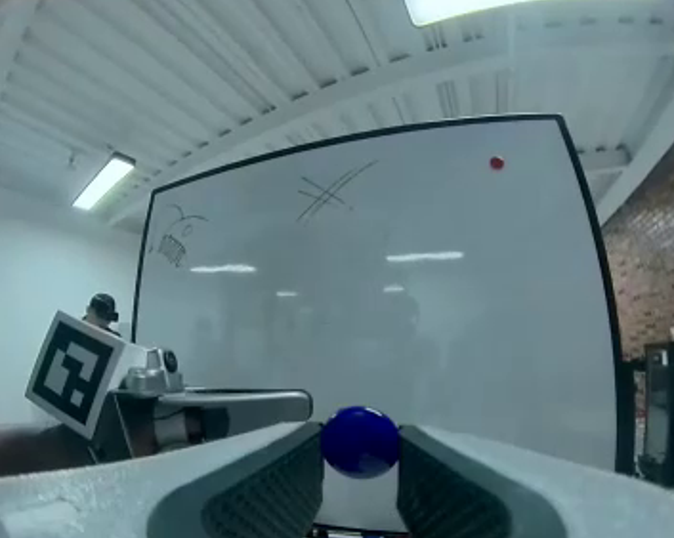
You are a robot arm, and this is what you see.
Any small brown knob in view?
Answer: No.
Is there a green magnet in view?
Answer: No.
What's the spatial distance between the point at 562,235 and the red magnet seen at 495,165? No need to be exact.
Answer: 0.20 m.
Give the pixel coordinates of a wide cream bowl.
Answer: I can't spot any wide cream bowl.
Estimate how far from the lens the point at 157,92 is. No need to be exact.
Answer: 1.73 m.
